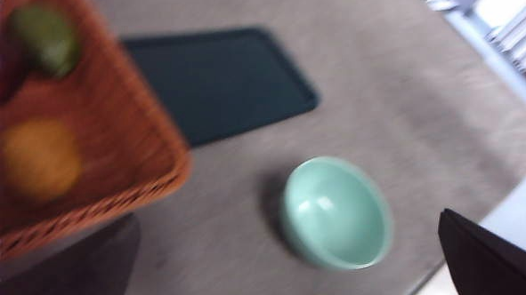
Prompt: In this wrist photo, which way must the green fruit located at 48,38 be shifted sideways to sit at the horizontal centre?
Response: right

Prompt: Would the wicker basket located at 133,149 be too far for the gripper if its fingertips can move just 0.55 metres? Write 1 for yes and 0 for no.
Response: 0

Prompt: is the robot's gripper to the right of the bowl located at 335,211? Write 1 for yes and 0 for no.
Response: 0

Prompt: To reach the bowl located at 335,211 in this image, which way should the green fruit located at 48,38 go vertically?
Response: down

